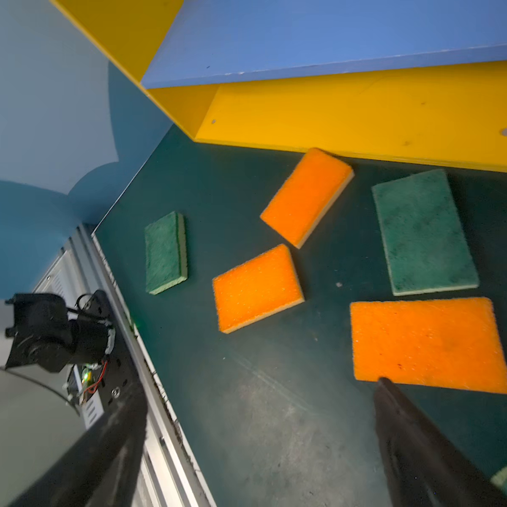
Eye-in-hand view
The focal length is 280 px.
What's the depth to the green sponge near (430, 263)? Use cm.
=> 27.2 cm
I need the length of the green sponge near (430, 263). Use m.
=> 0.116 m
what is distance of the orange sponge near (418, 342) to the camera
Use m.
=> 0.254 m
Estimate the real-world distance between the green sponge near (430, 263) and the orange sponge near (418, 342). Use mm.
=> 70 mm
